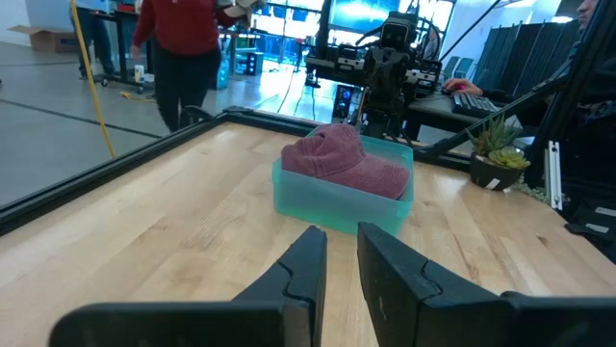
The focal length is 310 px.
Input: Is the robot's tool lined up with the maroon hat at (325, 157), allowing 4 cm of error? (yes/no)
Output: no
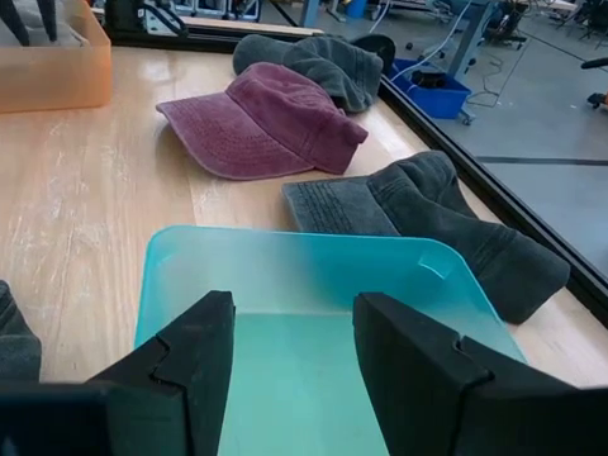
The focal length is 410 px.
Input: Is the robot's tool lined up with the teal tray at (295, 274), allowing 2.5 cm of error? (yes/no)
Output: no
